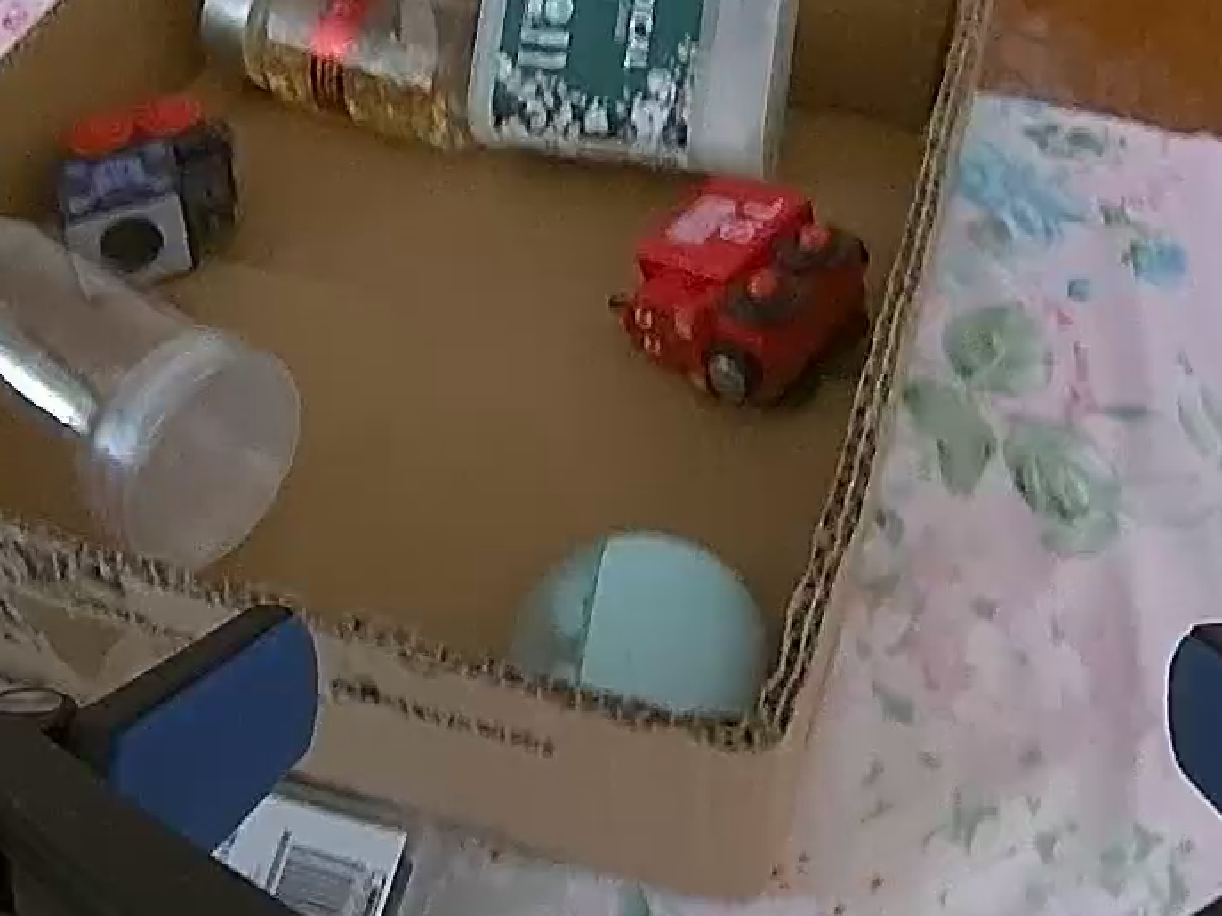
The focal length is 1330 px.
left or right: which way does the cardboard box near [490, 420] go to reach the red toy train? right
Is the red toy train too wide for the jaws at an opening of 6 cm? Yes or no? no
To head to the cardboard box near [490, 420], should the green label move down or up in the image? down
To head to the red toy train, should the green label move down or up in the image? down
